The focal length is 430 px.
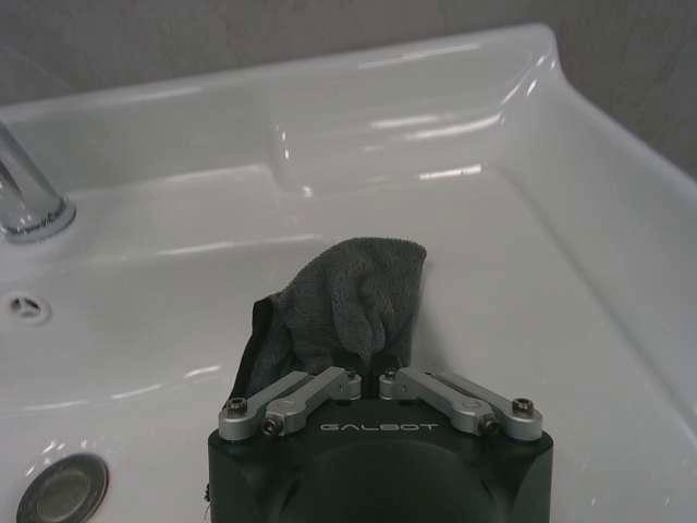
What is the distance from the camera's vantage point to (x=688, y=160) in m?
0.413

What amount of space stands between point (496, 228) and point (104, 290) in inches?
11.08

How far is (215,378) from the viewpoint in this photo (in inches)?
13.07

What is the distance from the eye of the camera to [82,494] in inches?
11.48

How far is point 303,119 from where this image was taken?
32.8 centimetres

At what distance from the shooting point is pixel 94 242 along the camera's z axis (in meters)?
0.305

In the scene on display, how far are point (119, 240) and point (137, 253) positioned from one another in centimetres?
2.1

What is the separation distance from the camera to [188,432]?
0.310 m

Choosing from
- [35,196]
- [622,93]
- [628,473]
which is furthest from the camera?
[622,93]

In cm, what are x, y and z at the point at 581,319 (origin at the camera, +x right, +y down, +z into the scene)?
(13.5, 3.1, 23.8)

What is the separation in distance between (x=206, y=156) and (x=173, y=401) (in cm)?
19.3

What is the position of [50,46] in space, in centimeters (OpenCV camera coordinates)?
(-20.0, -15.1, 29.0)

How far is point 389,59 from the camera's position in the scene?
12.11 inches

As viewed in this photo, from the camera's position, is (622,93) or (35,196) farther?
(622,93)

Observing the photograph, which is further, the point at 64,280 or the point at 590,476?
the point at 64,280

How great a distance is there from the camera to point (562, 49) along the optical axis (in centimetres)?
33.0

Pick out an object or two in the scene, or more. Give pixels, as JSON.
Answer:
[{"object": "towel", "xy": [350, 301]}]

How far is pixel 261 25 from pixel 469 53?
149mm
